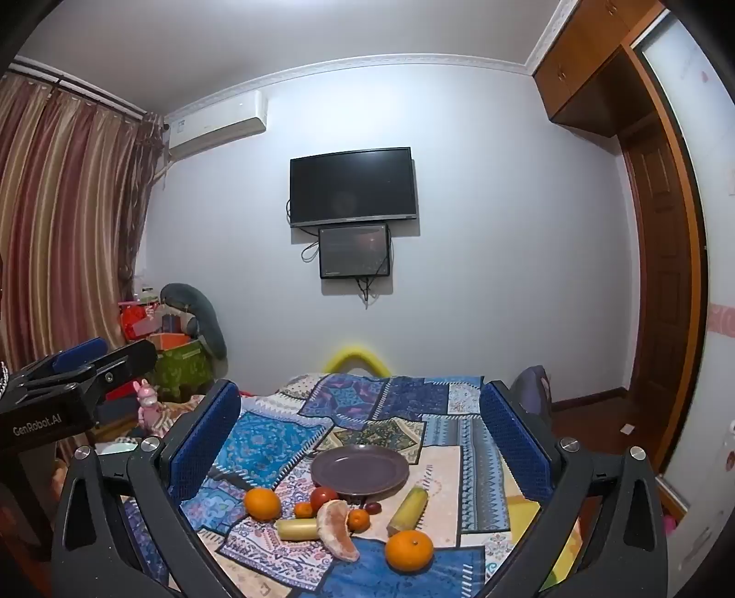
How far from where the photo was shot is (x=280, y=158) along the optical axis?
1.616 m

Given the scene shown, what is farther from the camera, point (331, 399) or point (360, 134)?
point (360, 134)

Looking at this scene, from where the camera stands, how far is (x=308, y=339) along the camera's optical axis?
1695 mm

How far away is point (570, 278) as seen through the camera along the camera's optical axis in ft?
4.724

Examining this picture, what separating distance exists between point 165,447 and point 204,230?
6.668 feet

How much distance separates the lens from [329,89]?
152.1cm

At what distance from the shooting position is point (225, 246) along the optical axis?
5.630 ft

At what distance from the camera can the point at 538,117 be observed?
53.09 inches

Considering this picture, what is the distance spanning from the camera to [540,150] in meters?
1.381

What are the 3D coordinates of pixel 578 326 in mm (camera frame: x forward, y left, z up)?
(1459, -1445, -143)

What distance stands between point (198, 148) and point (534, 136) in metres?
2.424

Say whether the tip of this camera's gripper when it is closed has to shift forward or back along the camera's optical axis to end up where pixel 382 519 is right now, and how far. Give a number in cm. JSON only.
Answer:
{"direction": "forward", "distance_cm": 23.7}

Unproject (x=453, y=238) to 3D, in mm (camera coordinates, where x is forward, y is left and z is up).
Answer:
(1527, -536, 381)

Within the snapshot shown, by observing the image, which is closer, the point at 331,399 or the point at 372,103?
the point at 331,399

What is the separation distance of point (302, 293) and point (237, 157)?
42.76 inches

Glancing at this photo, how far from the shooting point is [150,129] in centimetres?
150.6

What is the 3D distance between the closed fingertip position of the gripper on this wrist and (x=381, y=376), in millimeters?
1548

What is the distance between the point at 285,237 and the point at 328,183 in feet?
1.356

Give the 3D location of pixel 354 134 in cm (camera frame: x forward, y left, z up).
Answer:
(153.8, 2.8, 105.5)

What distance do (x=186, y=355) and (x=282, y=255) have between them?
0.870 meters

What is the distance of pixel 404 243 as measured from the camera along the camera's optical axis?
156.8 centimetres

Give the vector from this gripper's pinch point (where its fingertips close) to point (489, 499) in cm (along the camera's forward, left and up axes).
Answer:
(24.6, -22.9, -30.5)

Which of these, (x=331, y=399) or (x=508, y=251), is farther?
(x=508, y=251)

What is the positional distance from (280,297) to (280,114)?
1.269 metres

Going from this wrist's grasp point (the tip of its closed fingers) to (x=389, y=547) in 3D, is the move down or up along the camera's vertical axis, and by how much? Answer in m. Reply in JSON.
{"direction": "down", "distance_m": 0.289}
